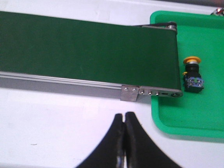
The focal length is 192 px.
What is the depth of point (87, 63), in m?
0.36
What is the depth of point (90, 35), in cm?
39.7
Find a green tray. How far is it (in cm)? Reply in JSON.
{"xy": [218, 115], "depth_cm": 40.0}
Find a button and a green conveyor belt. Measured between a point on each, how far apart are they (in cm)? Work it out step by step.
Button: pixel (192, 74), depth ≈ 41.1 cm
Green conveyor belt: pixel (86, 50), depth ≈ 37.8 cm
Gap in the image plane ≈ 22.4 cm
Depth gap = 41.1 − 37.8 = 3.3 cm
Total distance = √(gap in the image plane² + depth gap²) = √(22.4² + 3.3²) = 22.6 cm
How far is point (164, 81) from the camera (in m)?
0.35
